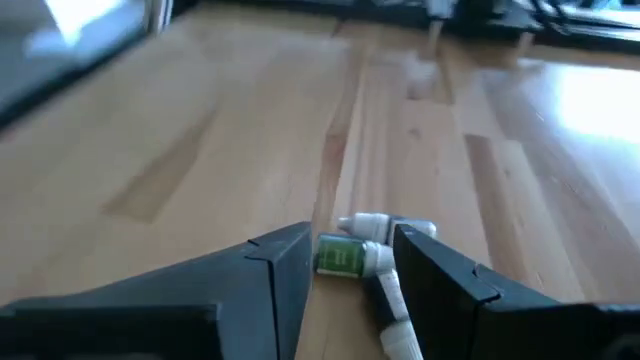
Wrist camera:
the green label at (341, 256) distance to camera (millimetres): 153
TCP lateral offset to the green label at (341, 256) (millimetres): left 4
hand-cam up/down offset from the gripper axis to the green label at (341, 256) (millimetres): down 32
